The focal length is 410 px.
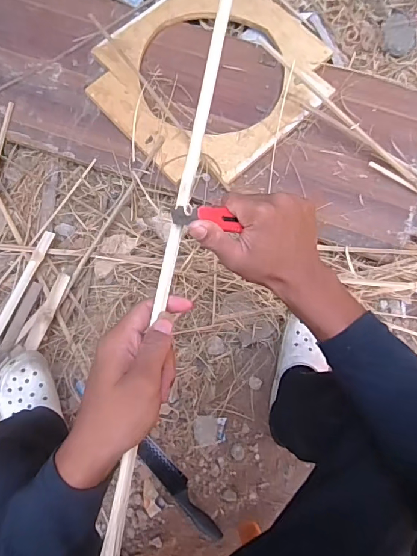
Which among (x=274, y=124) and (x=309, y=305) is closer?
(x=309, y=305)

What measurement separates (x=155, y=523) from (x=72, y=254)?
1.795ft

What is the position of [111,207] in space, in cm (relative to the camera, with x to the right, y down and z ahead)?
(-21.5, -15.2, 86.5)

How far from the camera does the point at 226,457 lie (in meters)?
0.825

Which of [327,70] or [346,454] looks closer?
[346,454]

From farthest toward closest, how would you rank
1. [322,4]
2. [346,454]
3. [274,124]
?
[322,4], [274,124], [346,454]

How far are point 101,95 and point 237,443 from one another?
31.44 inches

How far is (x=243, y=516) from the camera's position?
0.801 meters

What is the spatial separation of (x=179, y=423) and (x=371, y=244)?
20.95 inches

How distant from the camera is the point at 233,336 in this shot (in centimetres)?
86.5

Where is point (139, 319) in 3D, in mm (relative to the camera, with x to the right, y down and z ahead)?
(-56, 33, 319)

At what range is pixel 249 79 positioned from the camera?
943 millimetres

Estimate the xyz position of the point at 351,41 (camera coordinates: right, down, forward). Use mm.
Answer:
(339, -573, 1018)

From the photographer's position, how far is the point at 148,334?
0.318 metres

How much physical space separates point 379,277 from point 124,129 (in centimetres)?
62.4

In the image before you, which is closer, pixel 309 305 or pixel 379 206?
pixel 309 305

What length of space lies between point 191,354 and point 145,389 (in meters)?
0.565

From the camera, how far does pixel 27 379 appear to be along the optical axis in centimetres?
70.9

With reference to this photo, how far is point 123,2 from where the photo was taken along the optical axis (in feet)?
3.295

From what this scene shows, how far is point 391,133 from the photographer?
92.1 cm

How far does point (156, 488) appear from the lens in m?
0.787

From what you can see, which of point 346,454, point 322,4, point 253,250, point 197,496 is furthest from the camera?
point 322,4
